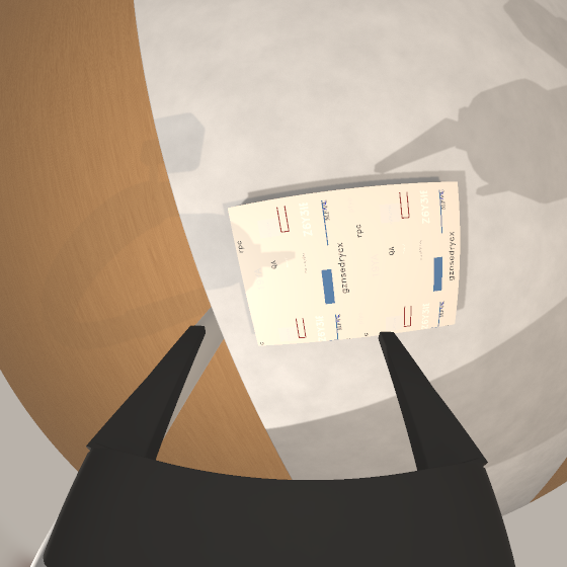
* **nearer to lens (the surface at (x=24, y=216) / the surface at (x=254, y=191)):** the surface at (x=254, y=191)
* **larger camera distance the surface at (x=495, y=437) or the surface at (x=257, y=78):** the surface at (x=495, y=437)
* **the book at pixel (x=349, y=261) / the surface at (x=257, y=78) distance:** 189 mm
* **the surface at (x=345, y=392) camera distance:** 299 mm
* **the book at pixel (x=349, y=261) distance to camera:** 221 mm
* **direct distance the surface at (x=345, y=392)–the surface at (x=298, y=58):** 361 mm
